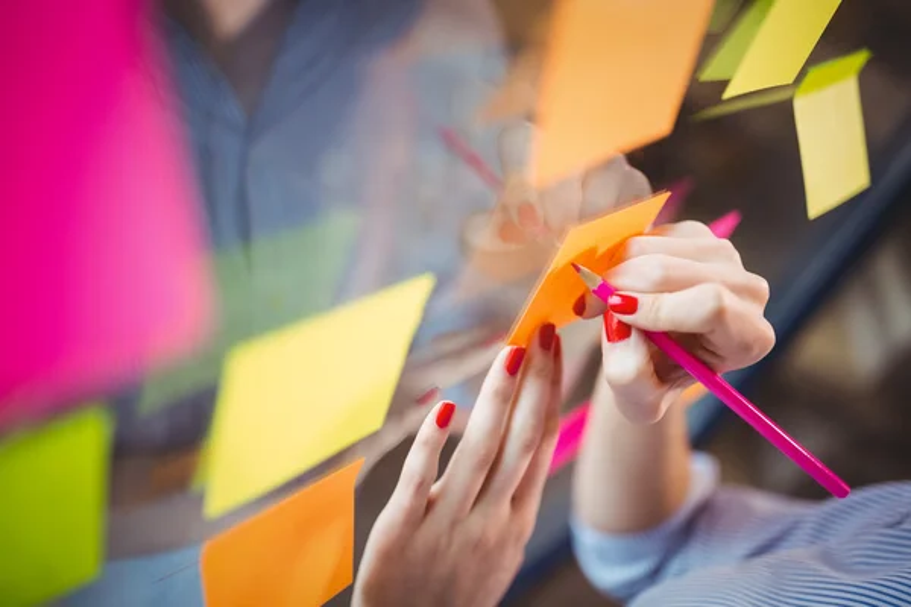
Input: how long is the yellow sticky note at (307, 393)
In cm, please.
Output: Estimated 10.9 cm.
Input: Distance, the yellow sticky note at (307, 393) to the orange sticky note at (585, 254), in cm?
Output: I get 13.4 cm.
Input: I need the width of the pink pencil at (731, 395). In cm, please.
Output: The pink pencil at (731, 395): about 0.6 cm.
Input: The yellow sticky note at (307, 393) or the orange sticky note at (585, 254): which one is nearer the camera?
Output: That would be the yellow sticky note.
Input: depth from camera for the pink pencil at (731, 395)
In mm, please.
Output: 482 mm, roughly.
